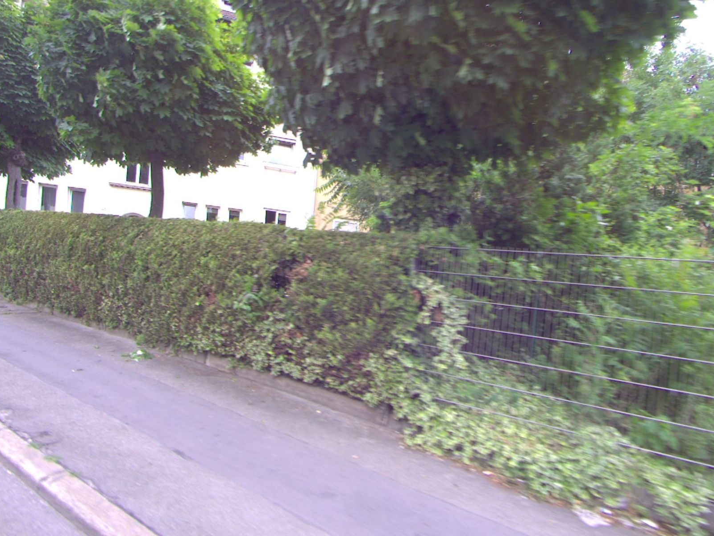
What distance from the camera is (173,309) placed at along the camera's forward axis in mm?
5327

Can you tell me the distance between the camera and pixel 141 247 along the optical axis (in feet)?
18.6

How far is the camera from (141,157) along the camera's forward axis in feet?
21.6

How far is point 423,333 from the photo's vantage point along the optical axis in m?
3.73

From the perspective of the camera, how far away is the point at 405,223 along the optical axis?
4.25 meters

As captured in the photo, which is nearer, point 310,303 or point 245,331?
point 310,303

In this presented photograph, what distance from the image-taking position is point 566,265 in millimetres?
4335

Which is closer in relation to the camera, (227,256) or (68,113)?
(227,256)

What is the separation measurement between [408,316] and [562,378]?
186 cm

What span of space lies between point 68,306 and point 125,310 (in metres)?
1.65

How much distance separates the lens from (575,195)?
203 inches

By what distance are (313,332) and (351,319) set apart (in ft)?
1.57

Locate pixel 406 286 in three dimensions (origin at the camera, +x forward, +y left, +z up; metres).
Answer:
(3.70, -0.42, -0.16)

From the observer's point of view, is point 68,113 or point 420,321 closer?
point 420,321

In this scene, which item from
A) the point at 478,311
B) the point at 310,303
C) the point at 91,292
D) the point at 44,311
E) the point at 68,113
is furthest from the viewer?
the point at 44,311

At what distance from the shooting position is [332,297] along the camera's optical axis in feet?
13.2

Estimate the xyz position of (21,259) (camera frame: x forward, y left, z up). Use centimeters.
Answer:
(763, 560, 13)

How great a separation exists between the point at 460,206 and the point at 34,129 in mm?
9018

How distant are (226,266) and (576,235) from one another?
3580mm

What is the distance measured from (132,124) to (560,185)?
5.37 m

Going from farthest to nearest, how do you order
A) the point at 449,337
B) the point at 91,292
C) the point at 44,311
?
1. the point at 44,311
2. the point at 91,292
3. the point at 449,337

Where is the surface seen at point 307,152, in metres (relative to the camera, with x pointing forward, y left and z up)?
(4.27, 0.47, 1.06)

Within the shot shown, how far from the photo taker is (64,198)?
16312 mm
